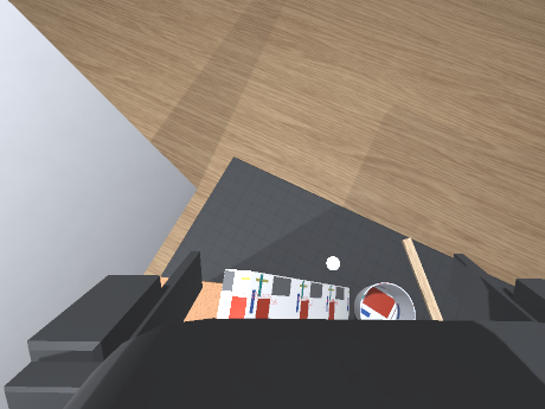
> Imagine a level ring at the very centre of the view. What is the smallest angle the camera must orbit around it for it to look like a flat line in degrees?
74
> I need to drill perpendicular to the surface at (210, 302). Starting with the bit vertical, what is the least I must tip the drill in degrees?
0
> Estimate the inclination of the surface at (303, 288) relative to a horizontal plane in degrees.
62
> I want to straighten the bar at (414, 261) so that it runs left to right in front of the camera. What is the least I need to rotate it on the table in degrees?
76
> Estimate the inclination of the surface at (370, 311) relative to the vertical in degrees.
90
